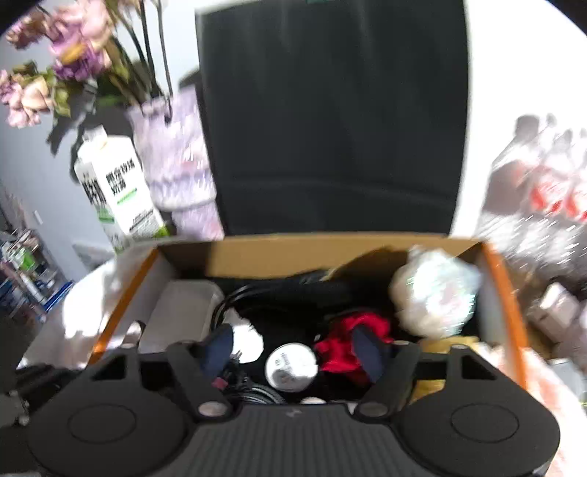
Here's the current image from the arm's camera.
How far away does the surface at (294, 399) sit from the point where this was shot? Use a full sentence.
The range from the camera to the surface at (294, 399) is 0.18 m.
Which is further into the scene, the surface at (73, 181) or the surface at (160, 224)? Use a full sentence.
In terms of distance to the camera, between the surface at (73, 181) and the surface at (160, 224) the larger belongs to the surface at (73, 181).
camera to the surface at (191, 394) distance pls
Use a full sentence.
Along the camera's viewing axis, the surface at (191, 394) is 0.06 m out.
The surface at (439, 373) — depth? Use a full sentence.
Looking through the camera, the surface at (439, 373) is about 0.08 m away.
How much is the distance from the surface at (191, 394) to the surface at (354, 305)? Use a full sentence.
The surface at (354, 305) lies at a distance from the surface at (191, 394) of about 0.17 m.
